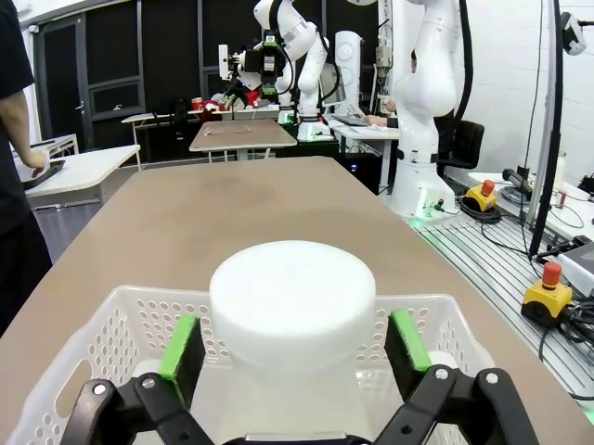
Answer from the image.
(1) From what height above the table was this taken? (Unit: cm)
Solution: 23.4
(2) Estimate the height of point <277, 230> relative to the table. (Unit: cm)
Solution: 0.0
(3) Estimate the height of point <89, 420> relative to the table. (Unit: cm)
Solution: 15.6
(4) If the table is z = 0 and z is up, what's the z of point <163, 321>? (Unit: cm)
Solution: 4.1
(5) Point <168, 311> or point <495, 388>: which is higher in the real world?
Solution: point <495, 388>
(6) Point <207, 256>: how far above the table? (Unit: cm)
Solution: 0.0
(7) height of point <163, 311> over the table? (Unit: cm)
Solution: 5.1
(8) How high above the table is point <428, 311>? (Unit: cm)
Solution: 6.5
